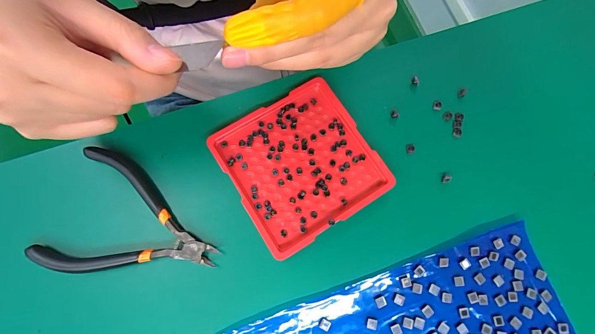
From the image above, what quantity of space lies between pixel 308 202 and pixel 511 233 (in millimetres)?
146

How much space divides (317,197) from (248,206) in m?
0.049

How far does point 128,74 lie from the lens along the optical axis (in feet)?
0.458

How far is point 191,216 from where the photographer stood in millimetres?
218

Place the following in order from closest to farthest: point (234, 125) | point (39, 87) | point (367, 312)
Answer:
point (39, 87)
point (367, 312)
point (234, 125)

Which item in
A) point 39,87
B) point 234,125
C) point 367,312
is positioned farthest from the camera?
point 234,125

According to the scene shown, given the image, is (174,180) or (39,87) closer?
(39,87)

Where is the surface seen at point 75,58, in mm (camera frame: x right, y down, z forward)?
(-94, -46, 129)

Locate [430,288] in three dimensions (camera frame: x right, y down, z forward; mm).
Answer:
(90, 83, 205)

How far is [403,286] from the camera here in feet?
0.671

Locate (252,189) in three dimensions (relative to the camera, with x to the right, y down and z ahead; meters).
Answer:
(-0.032, 0.016, 0.217)

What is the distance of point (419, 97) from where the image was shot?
24.5cm

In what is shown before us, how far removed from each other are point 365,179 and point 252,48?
0.124m

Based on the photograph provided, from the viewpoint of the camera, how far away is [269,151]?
225 mm

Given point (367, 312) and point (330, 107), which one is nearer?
point (367, 312)

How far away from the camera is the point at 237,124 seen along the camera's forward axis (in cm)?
22.7

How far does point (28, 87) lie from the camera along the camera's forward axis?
0.129 meters

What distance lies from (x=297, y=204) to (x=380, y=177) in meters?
0.064

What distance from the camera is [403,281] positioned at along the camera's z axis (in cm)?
20.5

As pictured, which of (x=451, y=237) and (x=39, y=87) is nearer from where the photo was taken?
(x=39, y=87)

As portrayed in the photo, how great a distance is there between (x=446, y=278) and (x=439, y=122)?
0.117 meters

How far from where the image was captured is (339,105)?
0.230 metres

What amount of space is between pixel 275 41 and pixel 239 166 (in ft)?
0.337
